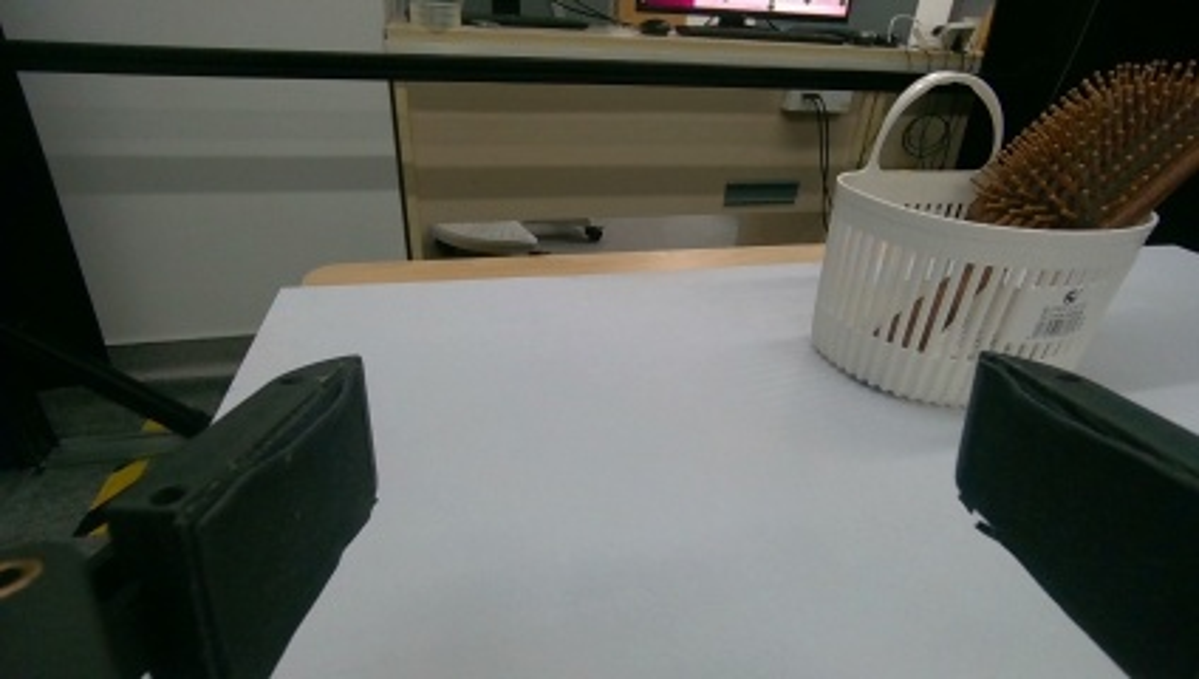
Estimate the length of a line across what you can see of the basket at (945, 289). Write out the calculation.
Physical size ~ 15.5 cm
Edge pixels: (842, 173), (1082, 353)
Size in the image = sqrt((1082 - 842)**2 + (353 - 173)**2) = 300 px
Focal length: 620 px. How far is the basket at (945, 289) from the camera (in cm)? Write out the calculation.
Distance from the camera = focal length * physical size / size in the image = 620 * 15.5 / 300 = 32.0 cm
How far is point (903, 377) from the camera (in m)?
0.322
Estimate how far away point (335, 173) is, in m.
1.314
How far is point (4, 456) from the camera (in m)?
1.118
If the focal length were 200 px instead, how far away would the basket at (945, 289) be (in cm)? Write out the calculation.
Distance from the camera = focal length * physical size / size in the image = 200 * 15.5 / 300 = 10.3 cm
